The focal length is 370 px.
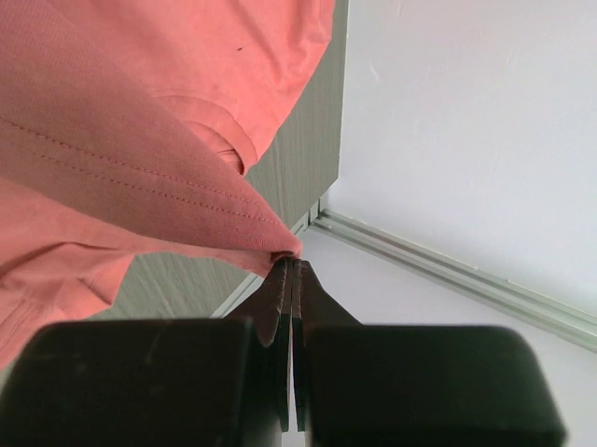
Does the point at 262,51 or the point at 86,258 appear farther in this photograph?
the point at 262,51

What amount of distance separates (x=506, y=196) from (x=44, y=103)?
0.45 m

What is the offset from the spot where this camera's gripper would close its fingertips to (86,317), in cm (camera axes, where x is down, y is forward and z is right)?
(4.1, 7.8, -13.1)

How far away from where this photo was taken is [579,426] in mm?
396

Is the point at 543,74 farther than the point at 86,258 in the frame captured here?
Yes

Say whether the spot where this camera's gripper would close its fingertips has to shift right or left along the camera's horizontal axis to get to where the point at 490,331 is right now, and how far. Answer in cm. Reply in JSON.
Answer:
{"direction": "right", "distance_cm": 2.1}

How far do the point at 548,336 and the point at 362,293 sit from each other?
0.24 m

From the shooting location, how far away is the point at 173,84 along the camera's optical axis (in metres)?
0.24

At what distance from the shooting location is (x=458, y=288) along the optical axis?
0.53 metres

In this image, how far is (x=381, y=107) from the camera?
0.45 meters

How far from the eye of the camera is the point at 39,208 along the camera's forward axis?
181 millimetres

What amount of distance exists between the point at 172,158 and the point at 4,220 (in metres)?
0.10

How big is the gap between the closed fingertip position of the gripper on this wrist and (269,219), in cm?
2.2

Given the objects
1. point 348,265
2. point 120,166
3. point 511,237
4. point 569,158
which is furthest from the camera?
point 348,265

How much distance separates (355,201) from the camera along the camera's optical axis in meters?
0.58

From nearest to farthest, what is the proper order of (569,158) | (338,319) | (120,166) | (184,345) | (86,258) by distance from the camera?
(184,345) → (338,319) → (120,166) → (86,258) → (569,158)

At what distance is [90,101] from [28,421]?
5.86 inches

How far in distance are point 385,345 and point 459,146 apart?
44.5 cm

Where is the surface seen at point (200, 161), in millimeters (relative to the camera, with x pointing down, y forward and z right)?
(-26, 153, -42)

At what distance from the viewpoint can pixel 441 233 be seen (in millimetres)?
520

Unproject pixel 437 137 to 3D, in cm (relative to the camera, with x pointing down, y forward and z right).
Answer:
(-10.3, 43.6, 16.6)

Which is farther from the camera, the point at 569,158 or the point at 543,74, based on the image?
the point at 569,158

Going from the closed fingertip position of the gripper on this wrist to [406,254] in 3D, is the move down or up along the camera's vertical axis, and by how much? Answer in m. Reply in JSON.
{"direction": "down", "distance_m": 0.030}

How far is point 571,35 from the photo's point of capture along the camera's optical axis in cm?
31.2

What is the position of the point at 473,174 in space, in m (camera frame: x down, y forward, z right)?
(-0.059, 0.439, 0.209)

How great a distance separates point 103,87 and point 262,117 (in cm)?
19.3

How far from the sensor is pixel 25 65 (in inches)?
5.52
